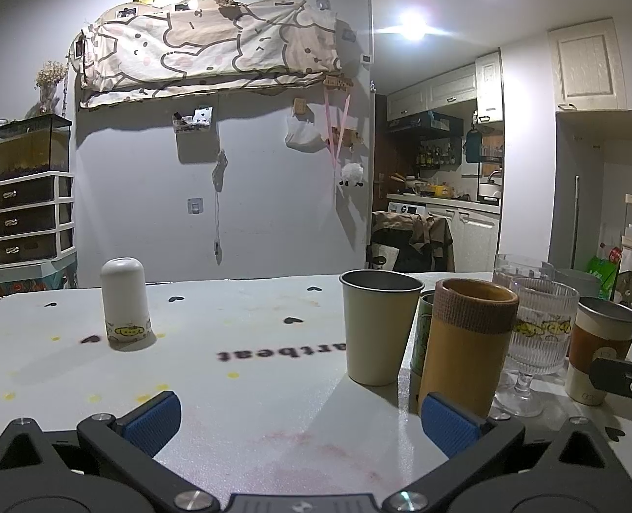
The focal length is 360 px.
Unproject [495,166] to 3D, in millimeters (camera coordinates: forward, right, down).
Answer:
(2202, 1201, -638)

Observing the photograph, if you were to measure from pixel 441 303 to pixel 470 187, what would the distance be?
9.776 feet

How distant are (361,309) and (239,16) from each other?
1.307m

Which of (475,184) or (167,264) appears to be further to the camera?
(475,184)

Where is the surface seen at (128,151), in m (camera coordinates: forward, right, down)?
(1.159, -0.666, -0.401)

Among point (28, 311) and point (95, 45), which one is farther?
point (95, 45)

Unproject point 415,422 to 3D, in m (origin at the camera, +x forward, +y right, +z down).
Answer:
(0.286, 0.089, 0.143)

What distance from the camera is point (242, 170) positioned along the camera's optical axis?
4.229 feet

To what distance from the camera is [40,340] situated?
402mm

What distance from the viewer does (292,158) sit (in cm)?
132.5

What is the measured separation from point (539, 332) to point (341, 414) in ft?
0.629

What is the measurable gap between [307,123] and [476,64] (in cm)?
162.0

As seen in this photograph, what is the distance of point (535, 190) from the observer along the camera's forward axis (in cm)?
173.9

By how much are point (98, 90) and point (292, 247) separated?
0.959 meters

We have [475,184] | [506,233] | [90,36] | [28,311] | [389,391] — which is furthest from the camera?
[475,184]

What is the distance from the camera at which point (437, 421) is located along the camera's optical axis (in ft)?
0.395

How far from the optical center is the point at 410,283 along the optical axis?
371mm

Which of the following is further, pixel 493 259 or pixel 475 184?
pixel 475 184

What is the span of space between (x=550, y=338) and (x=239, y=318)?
0.412m

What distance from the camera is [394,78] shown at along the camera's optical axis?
288.1cm

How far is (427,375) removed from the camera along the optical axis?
0.287 metres

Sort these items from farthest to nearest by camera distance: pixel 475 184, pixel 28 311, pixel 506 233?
pixel 475 184, pixel 506 233, pixel 28 311

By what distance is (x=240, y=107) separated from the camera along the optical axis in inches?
48.76
